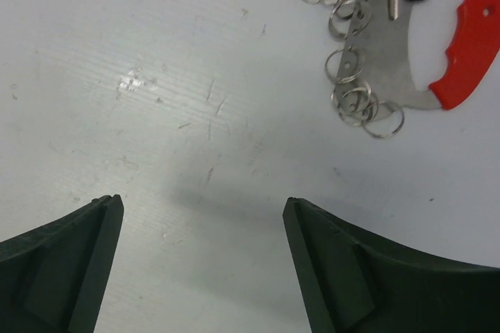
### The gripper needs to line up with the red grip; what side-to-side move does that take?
6.5in right.

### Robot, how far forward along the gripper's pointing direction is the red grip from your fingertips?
3.5in.

